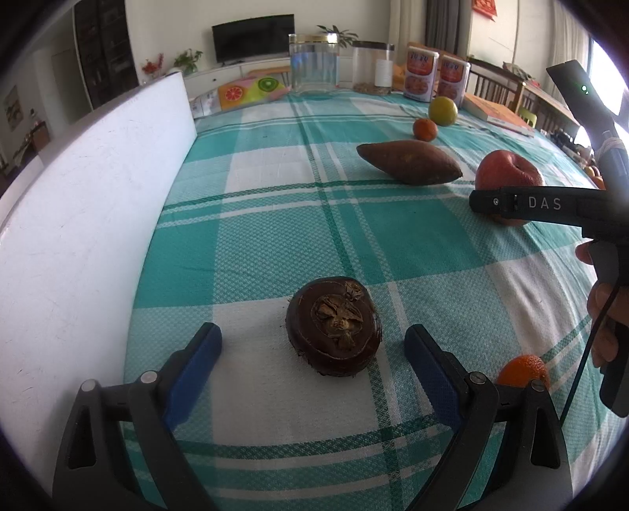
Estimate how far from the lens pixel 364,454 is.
3.1 in or so.

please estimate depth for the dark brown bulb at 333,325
Estimated at 3.7 in.

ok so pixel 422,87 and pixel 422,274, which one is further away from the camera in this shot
Probably pixel 422,87.

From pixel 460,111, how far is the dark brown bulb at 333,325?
They're about 21.6 in apart.

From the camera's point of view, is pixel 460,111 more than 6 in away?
Yes

